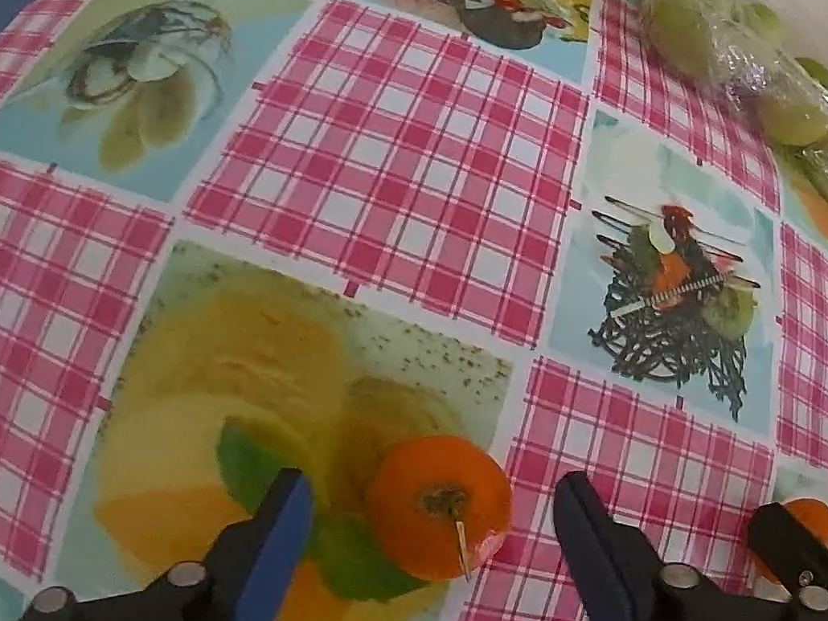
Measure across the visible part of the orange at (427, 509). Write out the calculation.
True size ~ 3.4 cm
Edges: (376, 536), (503, 472)
Size in pixels = sqrt((503 - 376)**2 + (536 - 472)**2) = 142 px
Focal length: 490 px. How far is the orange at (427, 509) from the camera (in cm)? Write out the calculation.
Depth = focal length * true size / size in pixels = 490 * 3.4 / 142 = 11.7 cm
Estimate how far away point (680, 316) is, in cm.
17.3
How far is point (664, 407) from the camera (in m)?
0.161
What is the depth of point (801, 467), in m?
0.172
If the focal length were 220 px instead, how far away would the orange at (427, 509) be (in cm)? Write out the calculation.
Depth = focal length * true size / size in pixels = 220 * 3.4 / 142 = 5.3 cm
